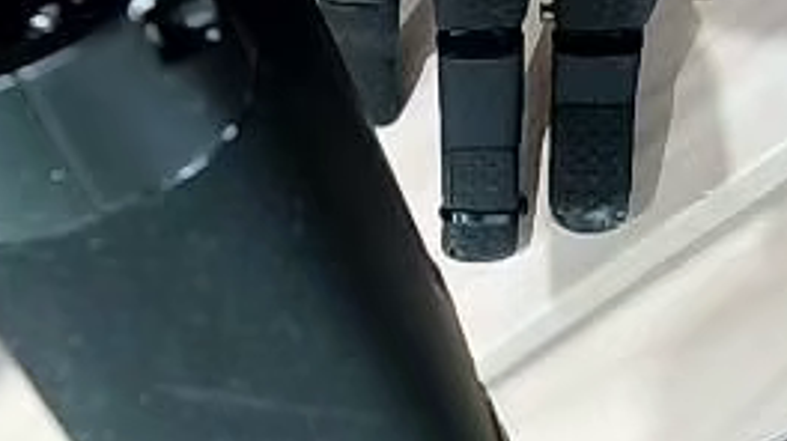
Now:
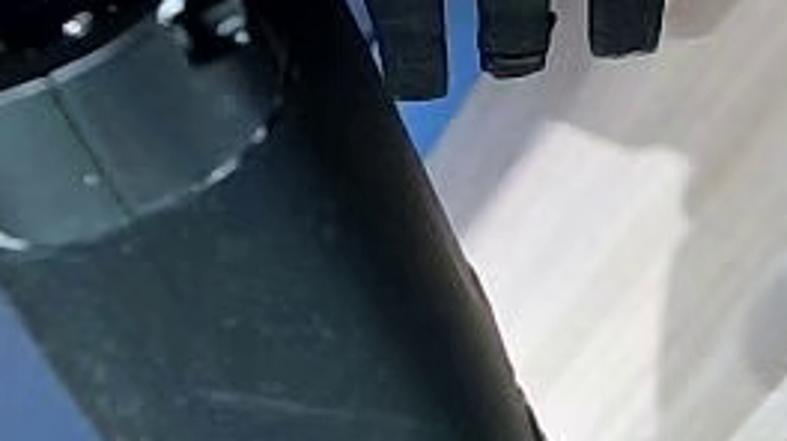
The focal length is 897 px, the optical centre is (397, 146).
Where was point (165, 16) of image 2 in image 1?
moved
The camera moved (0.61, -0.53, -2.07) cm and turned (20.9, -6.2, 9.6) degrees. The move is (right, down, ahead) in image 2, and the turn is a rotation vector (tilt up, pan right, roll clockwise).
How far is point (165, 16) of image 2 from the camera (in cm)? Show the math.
Match in image 1: it moved, so can't triangulate
Depth by eye ≈ 5.3 cm
